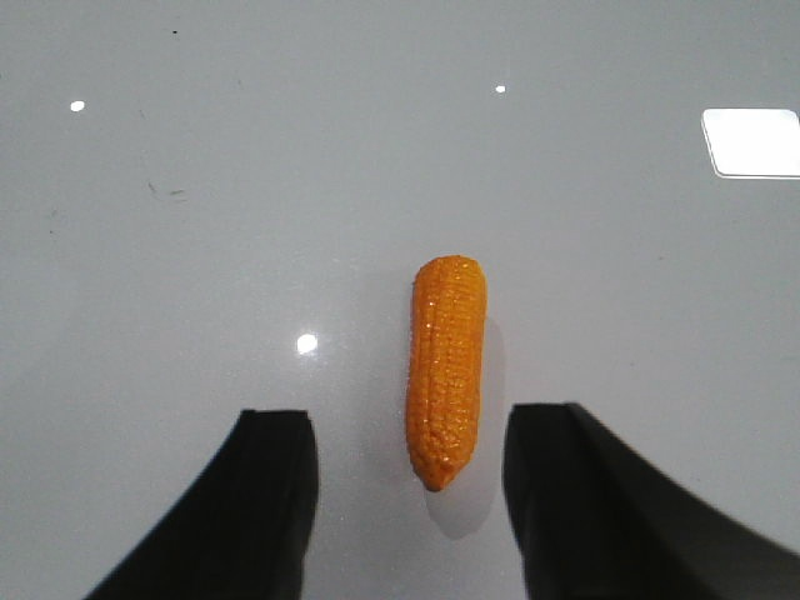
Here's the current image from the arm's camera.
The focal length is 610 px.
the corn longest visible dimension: 13.3 centimeters
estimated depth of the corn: 34.3 centimeters
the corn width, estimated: 3.7 centimeters
